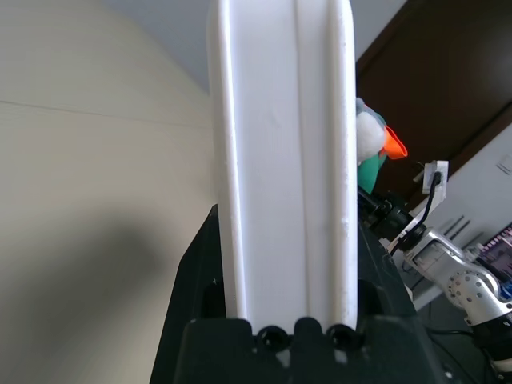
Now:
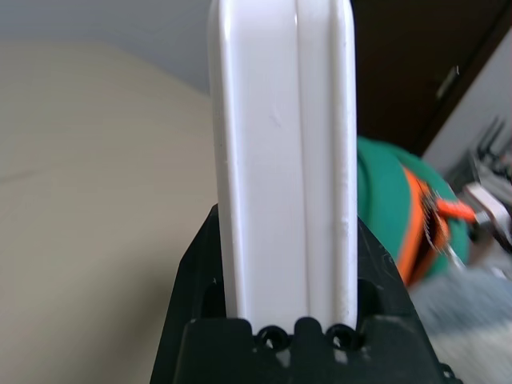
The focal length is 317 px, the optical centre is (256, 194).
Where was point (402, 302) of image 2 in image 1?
on the gripper
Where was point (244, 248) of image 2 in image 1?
moved
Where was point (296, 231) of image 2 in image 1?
moved
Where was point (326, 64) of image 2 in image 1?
moved
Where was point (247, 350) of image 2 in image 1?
on the gripper
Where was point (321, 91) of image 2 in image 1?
moved
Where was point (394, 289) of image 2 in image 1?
on the gripper
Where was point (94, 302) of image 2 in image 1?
[22, 299]
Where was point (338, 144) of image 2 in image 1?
moved
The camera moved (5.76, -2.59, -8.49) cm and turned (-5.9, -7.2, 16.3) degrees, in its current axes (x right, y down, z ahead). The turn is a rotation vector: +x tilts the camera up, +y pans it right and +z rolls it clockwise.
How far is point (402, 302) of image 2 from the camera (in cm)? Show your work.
In image 1: it moves with the camera, so can't triangulate
Depth ≈ 7.0 cm
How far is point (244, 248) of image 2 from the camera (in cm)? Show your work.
In image 1: it moved, so can't triangulate
Depth ≈ 6.3 cm
